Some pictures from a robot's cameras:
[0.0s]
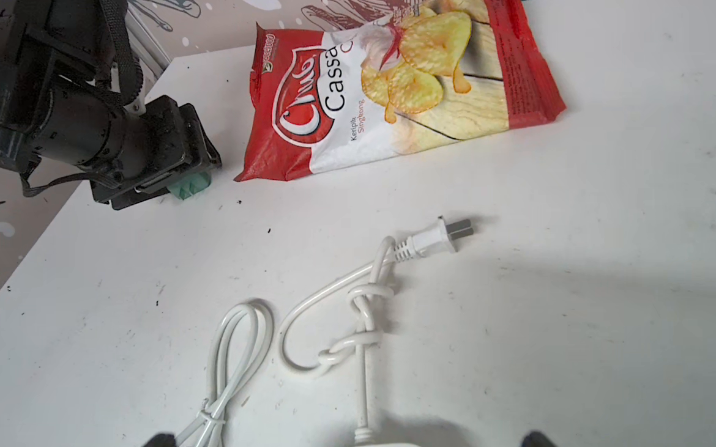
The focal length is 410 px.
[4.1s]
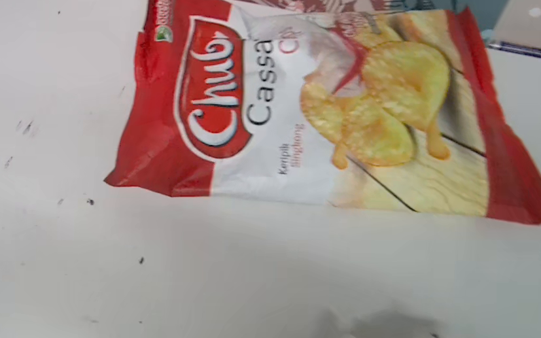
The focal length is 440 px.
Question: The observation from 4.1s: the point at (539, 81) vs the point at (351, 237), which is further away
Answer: Looks like the point at (539, 81).

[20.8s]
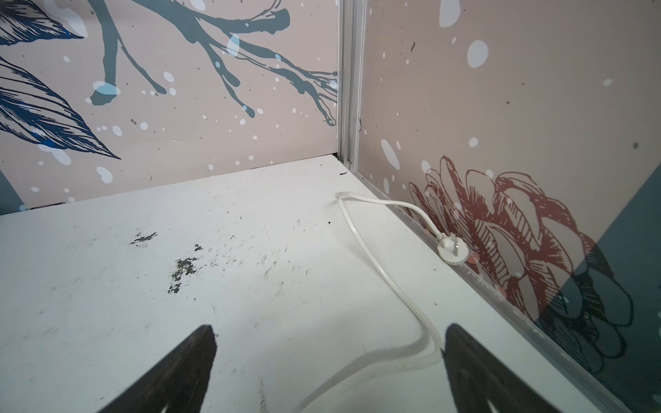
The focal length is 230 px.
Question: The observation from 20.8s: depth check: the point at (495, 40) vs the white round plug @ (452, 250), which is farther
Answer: The white round plug @ (452, 250), I'd say.

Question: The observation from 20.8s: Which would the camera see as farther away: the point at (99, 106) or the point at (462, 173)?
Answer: That's the point at (99, 106).

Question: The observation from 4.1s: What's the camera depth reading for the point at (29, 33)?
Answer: Approximately 41.2 cm.

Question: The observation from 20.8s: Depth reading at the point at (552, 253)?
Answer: Looks like 22.2 cm.

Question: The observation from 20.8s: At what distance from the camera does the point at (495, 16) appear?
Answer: I'd say 21.3 cm.

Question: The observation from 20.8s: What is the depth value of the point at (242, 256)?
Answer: The camera is 27.9 cm from the point at (242, 256).

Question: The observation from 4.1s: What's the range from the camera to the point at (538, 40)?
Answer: I'd say 47.5 cm.

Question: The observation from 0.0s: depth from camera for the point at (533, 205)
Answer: Roughly 29.8 cm.

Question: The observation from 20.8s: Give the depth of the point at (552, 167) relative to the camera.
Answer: 20.4 cm from the camera.

